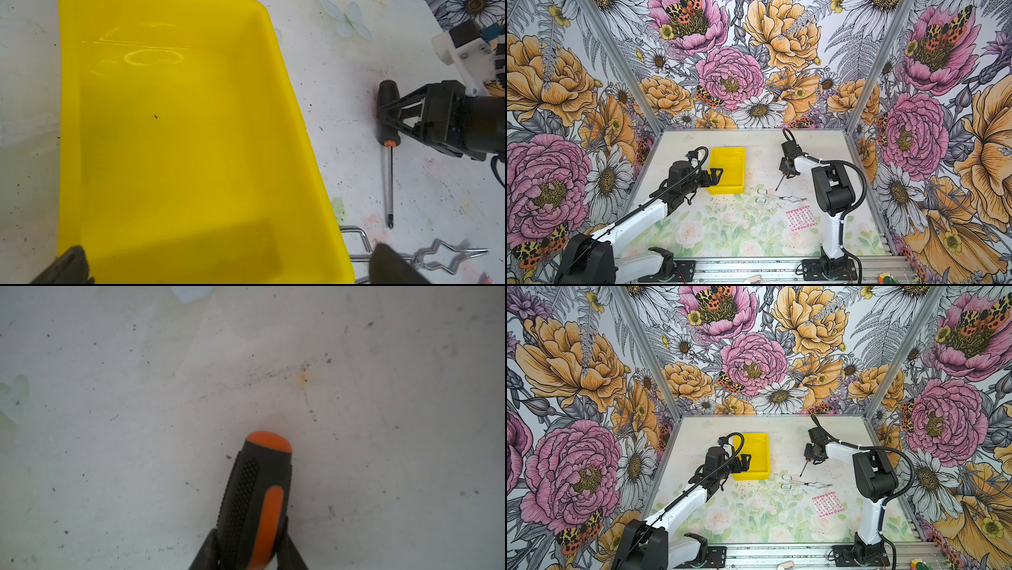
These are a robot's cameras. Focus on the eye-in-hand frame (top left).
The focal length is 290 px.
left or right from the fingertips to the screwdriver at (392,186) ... right
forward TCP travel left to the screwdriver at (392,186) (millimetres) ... 215
